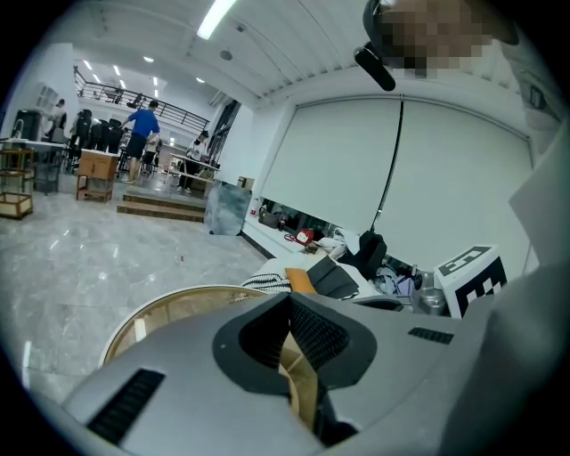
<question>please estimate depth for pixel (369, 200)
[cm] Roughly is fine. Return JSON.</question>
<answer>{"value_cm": 124}</answer>
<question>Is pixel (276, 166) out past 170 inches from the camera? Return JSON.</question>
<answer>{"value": false}</answer>
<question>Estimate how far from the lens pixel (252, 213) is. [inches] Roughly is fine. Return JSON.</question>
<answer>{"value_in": 84}</answer>
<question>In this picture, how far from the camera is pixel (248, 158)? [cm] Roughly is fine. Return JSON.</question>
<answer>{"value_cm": 232}</answer>
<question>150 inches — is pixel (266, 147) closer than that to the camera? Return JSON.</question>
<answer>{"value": true}</answer>
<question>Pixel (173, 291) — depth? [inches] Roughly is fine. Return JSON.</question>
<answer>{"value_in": 11}</answer>
